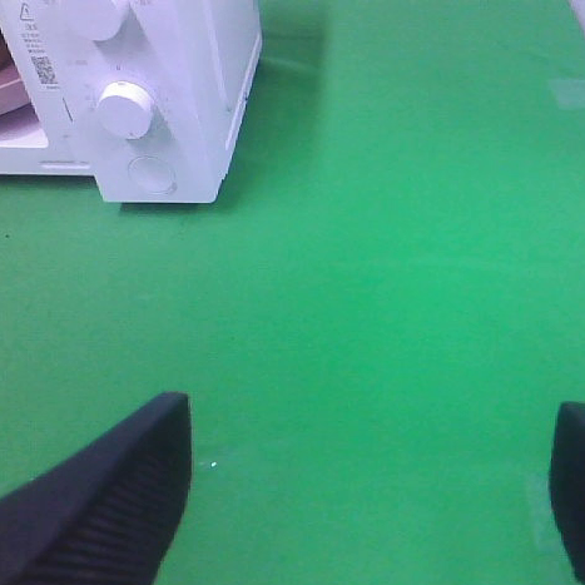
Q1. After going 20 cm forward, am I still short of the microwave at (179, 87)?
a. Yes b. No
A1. a. Yes

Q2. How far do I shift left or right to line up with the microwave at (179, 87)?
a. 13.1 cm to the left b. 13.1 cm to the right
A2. a. 13.1 cm to the left

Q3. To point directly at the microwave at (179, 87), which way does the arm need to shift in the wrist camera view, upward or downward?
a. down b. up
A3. b. up

